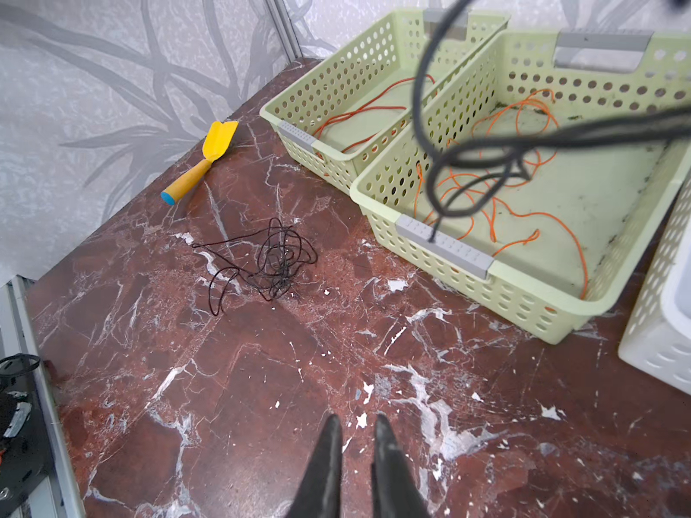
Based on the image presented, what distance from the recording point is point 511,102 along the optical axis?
39.0 cm

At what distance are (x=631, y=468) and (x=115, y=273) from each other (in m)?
0.622

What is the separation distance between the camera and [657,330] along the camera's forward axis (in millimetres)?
162

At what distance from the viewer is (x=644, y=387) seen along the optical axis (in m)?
0.201

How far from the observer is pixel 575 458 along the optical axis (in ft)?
0.634

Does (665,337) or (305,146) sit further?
(305,146)

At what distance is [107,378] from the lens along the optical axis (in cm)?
35.6

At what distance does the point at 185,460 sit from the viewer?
27.4 cm

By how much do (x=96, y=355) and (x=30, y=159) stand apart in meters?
0.370

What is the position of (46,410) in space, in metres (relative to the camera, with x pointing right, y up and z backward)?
(-0.357, -0.170, -0.357)

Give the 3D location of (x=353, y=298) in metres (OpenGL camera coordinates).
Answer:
(0.008, -0.040, -0.312)

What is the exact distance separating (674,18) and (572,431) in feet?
1.472

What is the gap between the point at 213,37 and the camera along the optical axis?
63.3 cm

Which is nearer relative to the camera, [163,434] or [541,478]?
[541,478]

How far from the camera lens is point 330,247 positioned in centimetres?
35.9

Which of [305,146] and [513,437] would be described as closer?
[513,437]

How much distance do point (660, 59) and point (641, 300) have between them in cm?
23.3

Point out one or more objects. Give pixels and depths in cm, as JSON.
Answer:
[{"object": "marble tabletop", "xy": [263, 381], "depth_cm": 29.2}]
